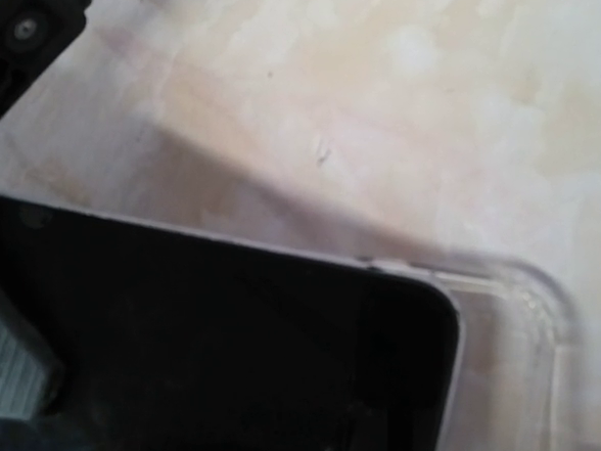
Range to the black screen at column 211, row 361?
=> ~4.3 inches.
Estimate the distance from the camera to pixel column 295, row 418.
=> ~4.1 inches.
does the camera sit more than 10 inches from pixel column 301, row 156
Yes or no?
=> No.
Is the distance from the camera to pixel column 280, row 175 smaller than the distance from the camera to pixel column 14, row 152? Yes or no?
=> Yes.
Range to pixel column 581, row 199?
=> ~4.1 inches.
please estimate depth for pixel column 330, row 224
=> ~5.3 inches.
How far from the camera would you say pixel column 514, row 223 is?
=> ~4.4 inches.
Please give distance of the black screen at column 211, row 361 from pixel column 581, row 199.
=> ~3.4 inches.
